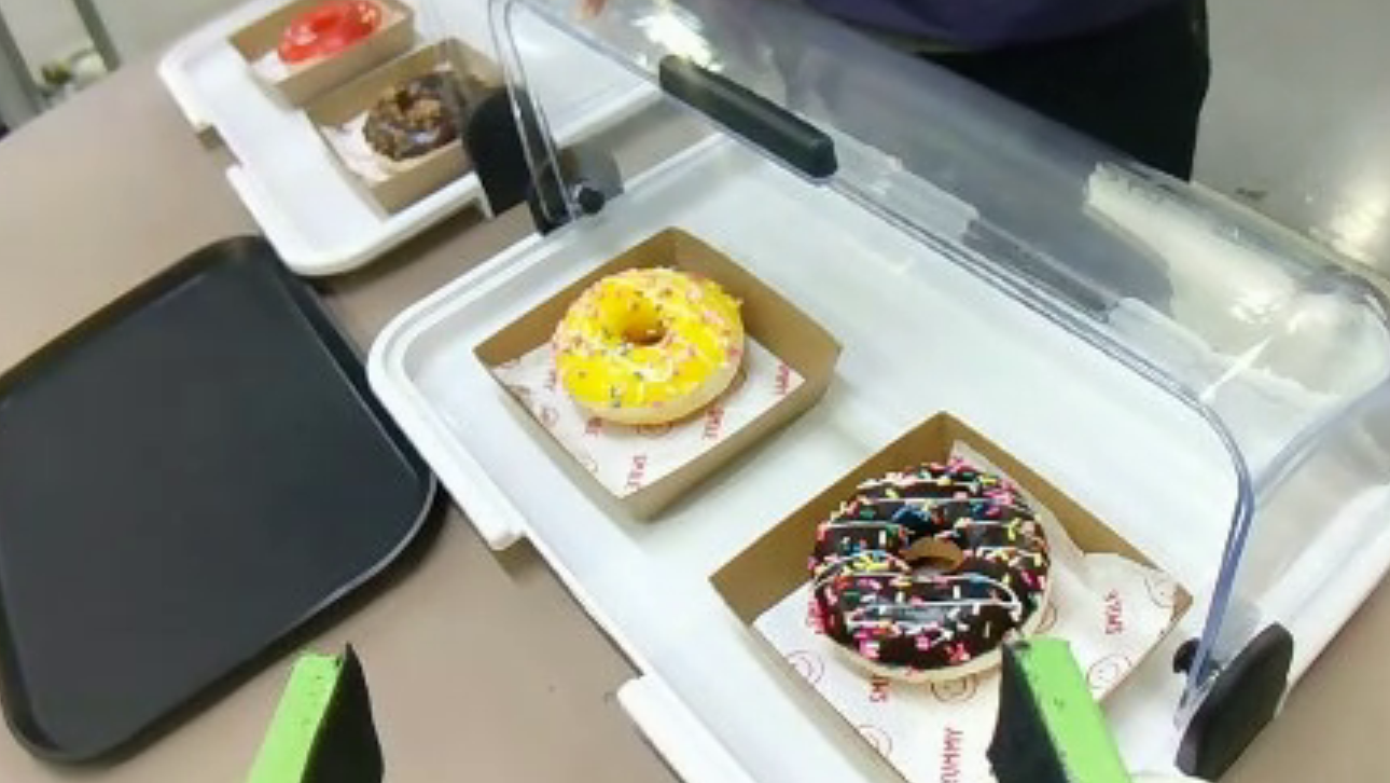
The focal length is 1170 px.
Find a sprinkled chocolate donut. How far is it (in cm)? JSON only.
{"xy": [932, 561], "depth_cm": 43.8}
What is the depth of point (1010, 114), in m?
0.40
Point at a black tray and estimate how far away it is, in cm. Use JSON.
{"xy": [185, 480], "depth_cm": 58.8}
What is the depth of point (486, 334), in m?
0.62
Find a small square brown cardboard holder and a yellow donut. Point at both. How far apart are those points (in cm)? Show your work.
Small square brown cardboard holder: pixel (774, 318), depth ≈ 57.2 cm
Yellow donut: pixel (651, 341), depth ≈ 58.4 cm
Gap across the image ≈ 6.2 cm
Depth gap = 58.4 - 57.2 = 1.2 cm
Distance = √(gap across the image² + depth gap²) = √(6.2² + 1.2²) = 6.3 cm
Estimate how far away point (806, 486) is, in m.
0.52
